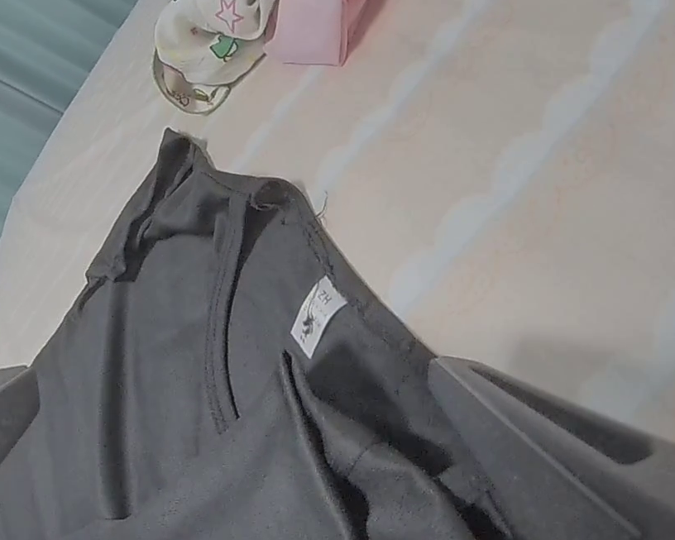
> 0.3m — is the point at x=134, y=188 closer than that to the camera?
no
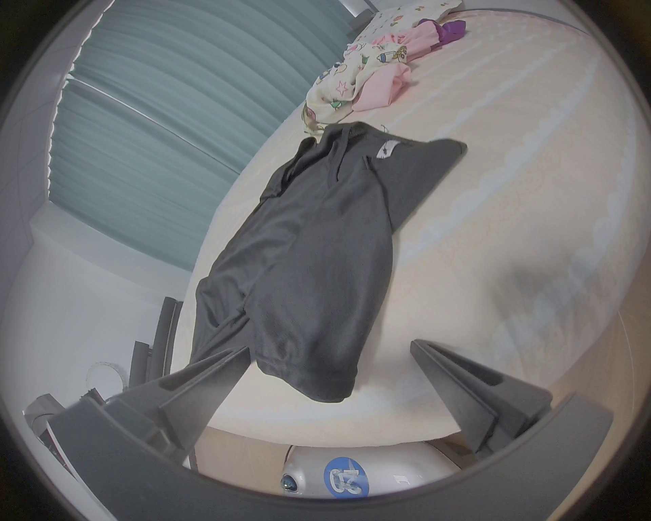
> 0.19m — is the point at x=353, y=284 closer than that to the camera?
yes
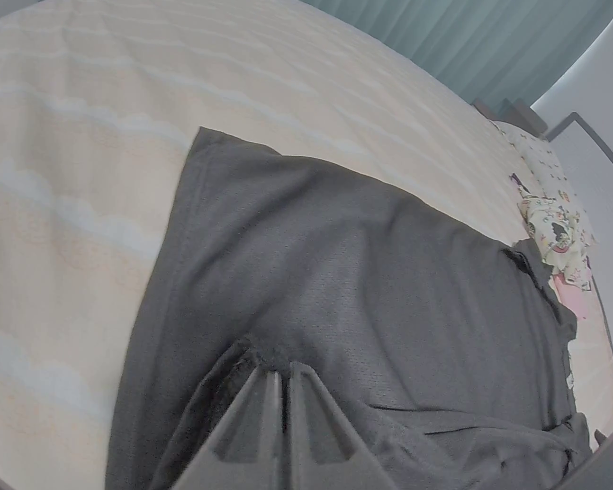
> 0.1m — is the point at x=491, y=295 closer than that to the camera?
no
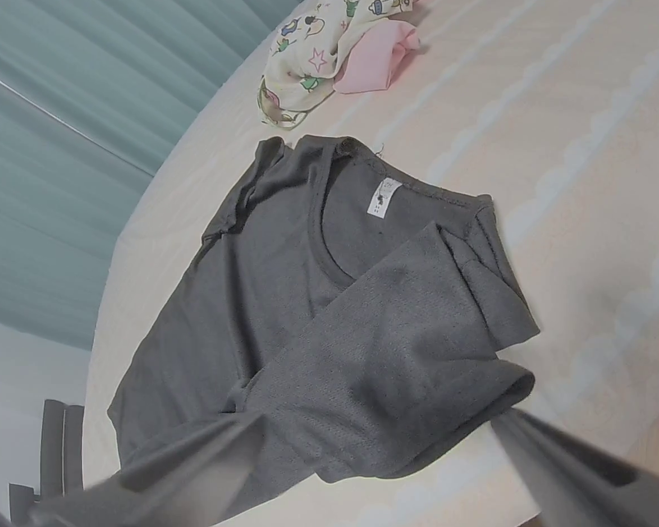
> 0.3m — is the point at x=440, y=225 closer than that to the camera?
yes
